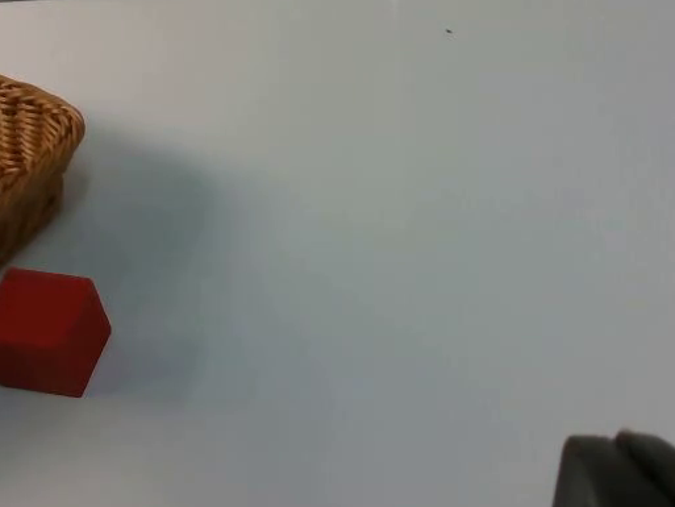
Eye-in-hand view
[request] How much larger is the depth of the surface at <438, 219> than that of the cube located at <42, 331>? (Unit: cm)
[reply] 11.8
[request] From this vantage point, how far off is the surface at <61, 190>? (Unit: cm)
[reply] 52.6
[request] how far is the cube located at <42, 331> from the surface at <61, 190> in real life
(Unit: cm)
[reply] 14.2
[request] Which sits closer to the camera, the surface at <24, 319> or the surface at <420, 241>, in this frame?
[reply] surface at <24, 319>
